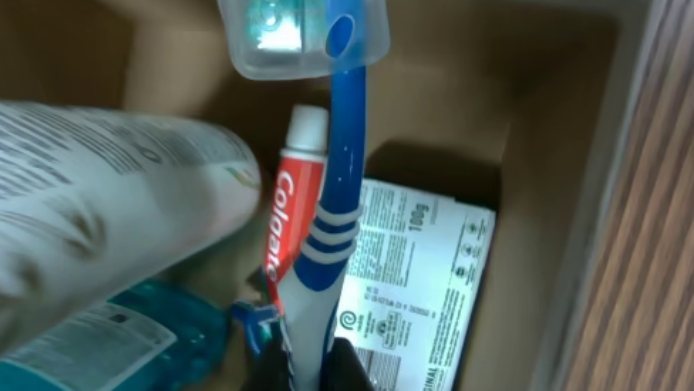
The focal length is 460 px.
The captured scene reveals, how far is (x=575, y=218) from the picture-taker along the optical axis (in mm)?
108

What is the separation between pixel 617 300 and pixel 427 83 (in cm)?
12.3

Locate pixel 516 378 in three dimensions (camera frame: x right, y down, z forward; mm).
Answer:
(44, 48, 123)

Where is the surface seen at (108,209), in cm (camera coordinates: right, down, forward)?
(-4.3, 0.3, 7.9)

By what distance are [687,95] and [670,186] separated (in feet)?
0.12

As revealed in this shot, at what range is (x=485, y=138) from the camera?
0.667 ft

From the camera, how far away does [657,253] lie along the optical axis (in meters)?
0.20

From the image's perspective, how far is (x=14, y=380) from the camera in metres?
0.13

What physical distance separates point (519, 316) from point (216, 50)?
0.17m

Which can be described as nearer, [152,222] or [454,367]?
[152,222]

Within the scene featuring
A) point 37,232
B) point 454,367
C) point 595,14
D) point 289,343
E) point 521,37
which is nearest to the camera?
point 37,232

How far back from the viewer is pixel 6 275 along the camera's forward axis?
0.181 feet

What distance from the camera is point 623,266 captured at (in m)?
0.20

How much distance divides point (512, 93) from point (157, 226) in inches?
6.20

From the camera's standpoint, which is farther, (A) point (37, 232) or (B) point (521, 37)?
(B) point (521, 37)

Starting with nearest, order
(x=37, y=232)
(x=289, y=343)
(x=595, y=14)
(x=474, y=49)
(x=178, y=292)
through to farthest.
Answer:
1. (x=37, y=232)
2. (x=289, y=343)
3. (x=595, y=14)
4. (x=474, y=49)
5. (x=178, y=292)

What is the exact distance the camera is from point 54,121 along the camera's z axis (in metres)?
0.09

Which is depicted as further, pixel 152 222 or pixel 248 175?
pixel 248 175

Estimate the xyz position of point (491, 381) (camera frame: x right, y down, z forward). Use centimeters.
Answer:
(4.4, 5.8, 14.6)

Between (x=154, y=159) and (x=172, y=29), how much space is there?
5.27 inches

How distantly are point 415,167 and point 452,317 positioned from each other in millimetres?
66

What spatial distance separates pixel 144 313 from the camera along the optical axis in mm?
184

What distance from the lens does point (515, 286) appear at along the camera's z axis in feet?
0.48
